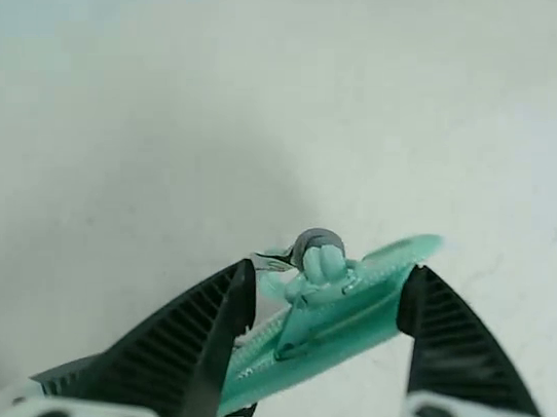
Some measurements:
Between point column 527, row 232 and point column 491, row 350, the one that lies farther from the camera is point column 527, row 232.
The image puts point column 38, row 218 at a depth of 34.6 cm.
Measured from the camera, point column 155, row 264 is 33.5 cm away.
The distance between the camera and point column 325, row 16 comes out to 36.4 cm.
Measured from the camera, the farther of point column 192, row 59 and point column 420, row 396 is point column 192, row 59.
